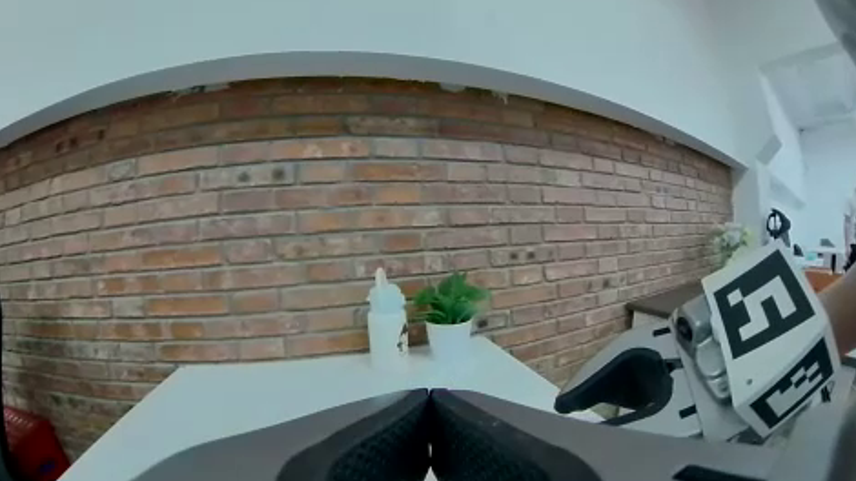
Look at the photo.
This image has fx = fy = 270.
Q: 81 mm of clearance, enough for the plant seen at 448,305?
(A) No
(B) Yes
A: (A)
